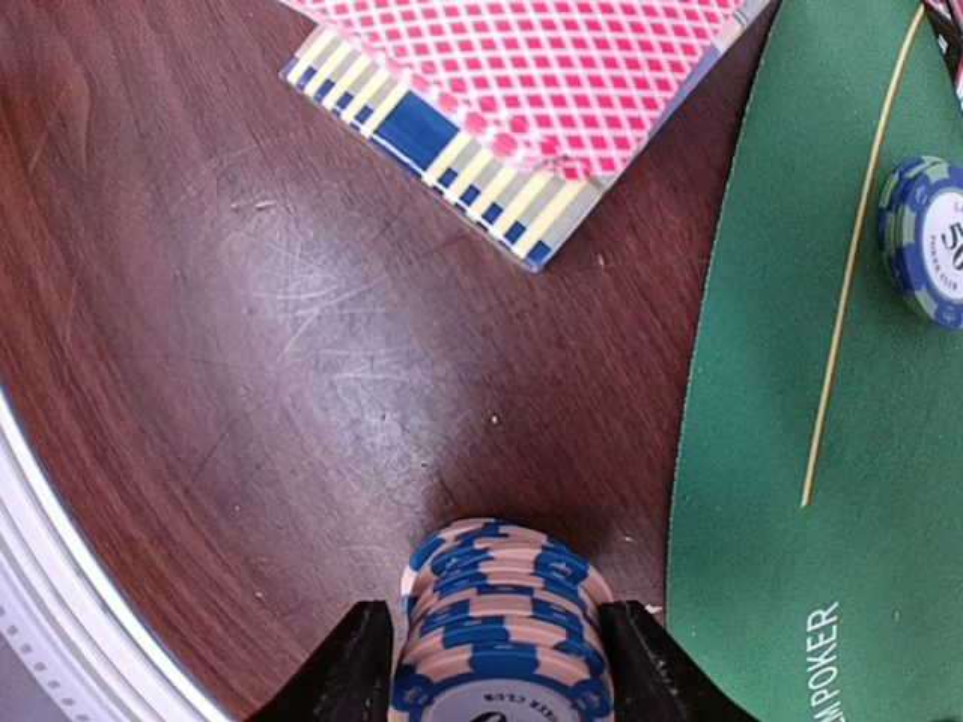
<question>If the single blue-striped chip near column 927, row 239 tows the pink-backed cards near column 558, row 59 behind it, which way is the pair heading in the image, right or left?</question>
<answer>Right.</answer>
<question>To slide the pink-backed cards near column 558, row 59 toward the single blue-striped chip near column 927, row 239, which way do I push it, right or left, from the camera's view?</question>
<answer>Right.</answer>
